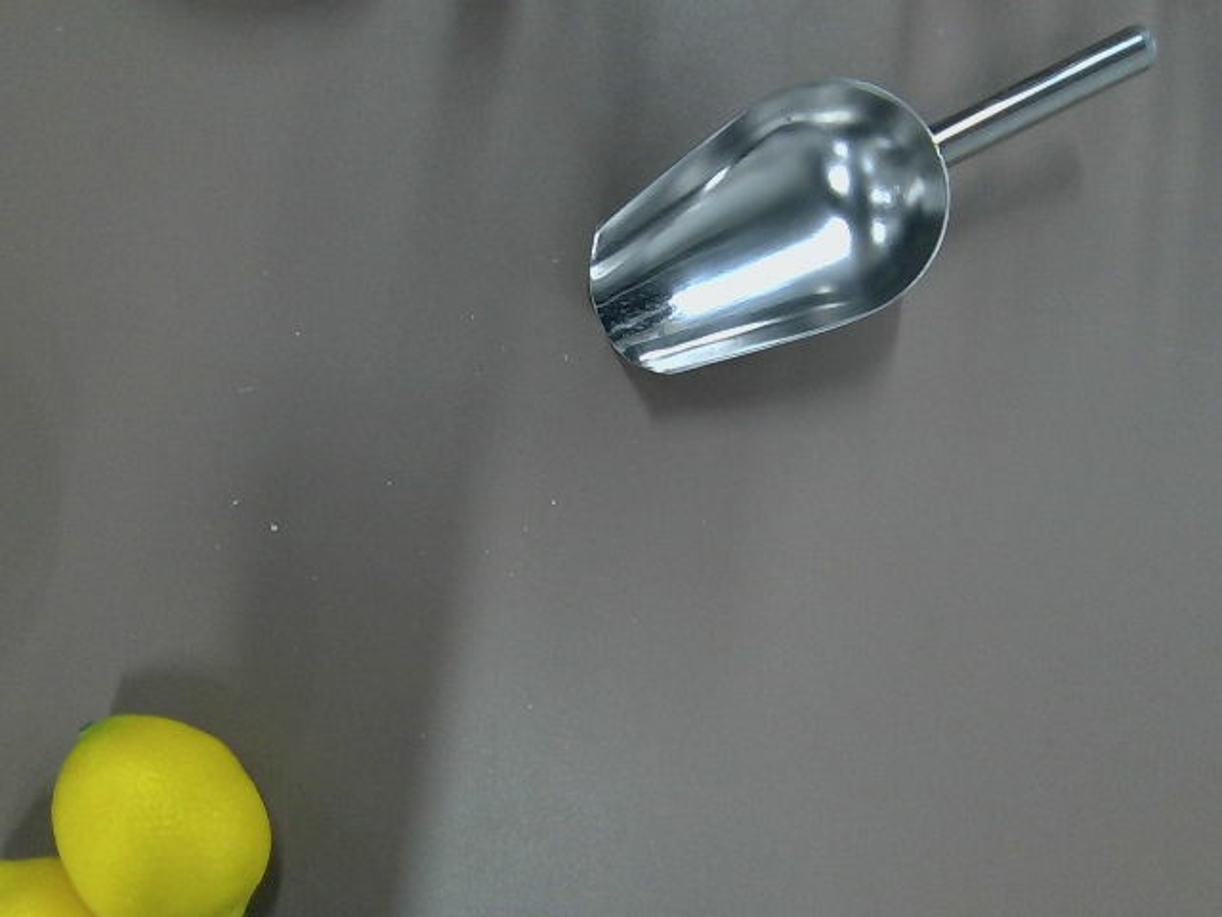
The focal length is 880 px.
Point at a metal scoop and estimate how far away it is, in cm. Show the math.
Position in the image: (774, 224)
Endpoints: (836, 80), (916, 279)
Span in the image = √((916 − 836)² + (279 − 80)²) = 214 px
True span ≈ 8.6 cm
Distance = focal length × true span / span in the image = 880 × 8.6 / 214 = 35.4 cm
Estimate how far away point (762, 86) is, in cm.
39.3
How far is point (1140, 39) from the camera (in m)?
0.341
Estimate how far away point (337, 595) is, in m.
0.373
